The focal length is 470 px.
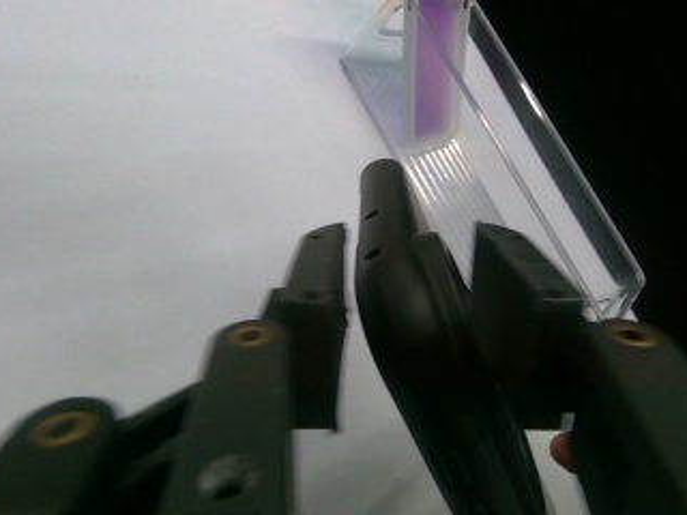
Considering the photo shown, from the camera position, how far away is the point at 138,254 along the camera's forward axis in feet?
0.660

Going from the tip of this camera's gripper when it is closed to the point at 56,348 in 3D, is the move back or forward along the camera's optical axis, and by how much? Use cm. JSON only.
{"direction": "forward", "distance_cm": 5.9}

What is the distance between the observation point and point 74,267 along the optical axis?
0.184 metres

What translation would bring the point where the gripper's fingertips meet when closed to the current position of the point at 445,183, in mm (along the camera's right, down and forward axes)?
(65, -60, 248)

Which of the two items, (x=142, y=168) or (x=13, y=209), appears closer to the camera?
(x=13, y=209)

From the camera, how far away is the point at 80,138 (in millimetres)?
207

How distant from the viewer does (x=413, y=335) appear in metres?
0.082

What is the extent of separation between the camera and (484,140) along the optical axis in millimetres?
423

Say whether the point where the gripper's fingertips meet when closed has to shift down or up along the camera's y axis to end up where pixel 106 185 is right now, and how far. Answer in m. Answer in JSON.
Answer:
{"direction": "up", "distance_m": 0.033}

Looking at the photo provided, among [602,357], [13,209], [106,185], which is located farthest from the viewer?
[106,185]

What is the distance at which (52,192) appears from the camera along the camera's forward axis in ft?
0.627

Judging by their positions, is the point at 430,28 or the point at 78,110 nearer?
the point at 78,110

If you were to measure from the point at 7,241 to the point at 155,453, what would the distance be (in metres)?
0.149

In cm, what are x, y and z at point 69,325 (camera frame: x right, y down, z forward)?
(-10.1, 2.5, 17.5)

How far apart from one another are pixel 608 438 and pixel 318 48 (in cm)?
33.1

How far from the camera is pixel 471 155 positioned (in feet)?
1.309

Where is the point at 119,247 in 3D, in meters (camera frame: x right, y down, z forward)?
(-0.093, -0.004, 0.198)

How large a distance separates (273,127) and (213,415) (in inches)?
9.55

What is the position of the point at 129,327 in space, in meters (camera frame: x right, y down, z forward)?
(-0.084, 0.027, 0.187)

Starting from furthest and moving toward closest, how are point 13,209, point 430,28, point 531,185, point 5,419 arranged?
point 531,185, point 430,28, point 13,209, point 5,419

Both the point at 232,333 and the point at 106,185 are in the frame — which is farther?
the point at 106,185

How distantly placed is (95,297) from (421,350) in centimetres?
15.0

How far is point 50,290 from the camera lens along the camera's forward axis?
0.176 m

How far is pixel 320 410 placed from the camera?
87 mm

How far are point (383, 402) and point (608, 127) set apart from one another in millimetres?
716

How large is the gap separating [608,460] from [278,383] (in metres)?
0.047

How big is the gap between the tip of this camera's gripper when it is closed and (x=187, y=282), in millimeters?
128
